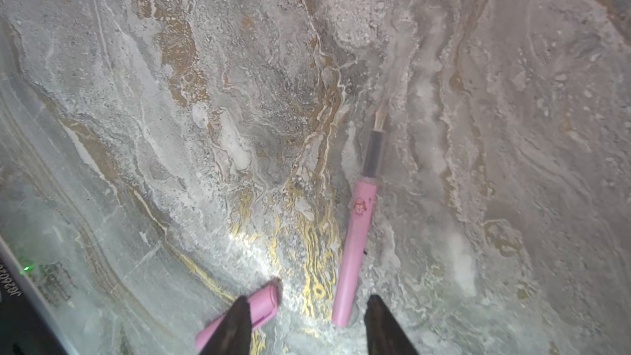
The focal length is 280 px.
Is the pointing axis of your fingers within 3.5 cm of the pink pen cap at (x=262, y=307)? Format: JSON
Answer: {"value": false}
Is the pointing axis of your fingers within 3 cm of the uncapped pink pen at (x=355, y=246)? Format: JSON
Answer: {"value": false}
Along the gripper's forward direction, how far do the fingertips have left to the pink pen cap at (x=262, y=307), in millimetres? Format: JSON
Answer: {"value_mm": 49}
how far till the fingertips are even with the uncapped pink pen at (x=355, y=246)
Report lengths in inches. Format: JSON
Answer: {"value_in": 2.4}
